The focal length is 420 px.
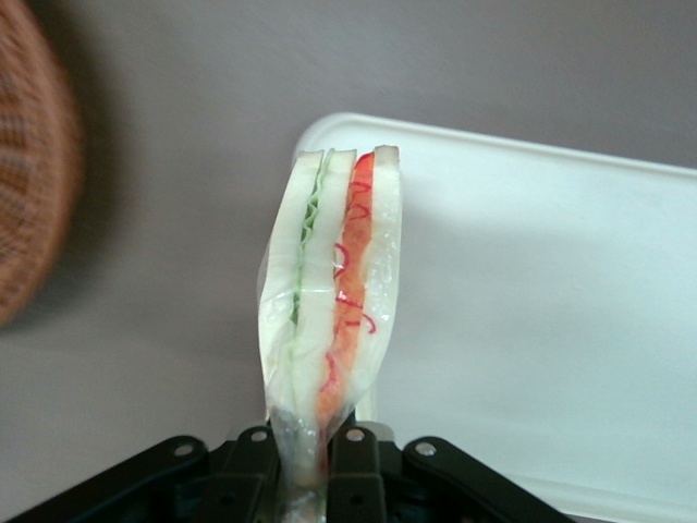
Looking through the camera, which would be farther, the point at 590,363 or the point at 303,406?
the point at 590,363

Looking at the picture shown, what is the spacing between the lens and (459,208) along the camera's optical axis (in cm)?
27.8

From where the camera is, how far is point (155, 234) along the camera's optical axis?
0.297 meters

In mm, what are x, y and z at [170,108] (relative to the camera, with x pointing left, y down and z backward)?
(117, -103, -272)

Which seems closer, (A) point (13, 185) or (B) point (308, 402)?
(B) point (308, 402)

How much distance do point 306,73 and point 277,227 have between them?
0.154m

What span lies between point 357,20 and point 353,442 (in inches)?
9.39

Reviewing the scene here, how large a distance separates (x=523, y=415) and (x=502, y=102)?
225 millimetres

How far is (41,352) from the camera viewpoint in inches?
13.04

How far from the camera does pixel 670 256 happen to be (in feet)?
0.912

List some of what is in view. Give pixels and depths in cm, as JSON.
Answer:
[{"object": "rounded tray", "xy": [545, 327], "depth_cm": 29.8}, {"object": "sandwich", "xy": [332, 316], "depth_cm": 12.9}]

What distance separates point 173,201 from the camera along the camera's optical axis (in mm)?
289

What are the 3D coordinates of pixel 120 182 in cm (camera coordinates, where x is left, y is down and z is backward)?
(15.8, -5.8, -28.7)

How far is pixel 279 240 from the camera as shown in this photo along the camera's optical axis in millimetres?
146

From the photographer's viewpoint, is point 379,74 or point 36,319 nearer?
point 379,74

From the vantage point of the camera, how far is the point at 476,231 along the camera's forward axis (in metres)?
0.281

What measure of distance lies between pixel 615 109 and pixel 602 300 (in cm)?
12.4

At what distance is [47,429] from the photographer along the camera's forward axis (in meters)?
0.353
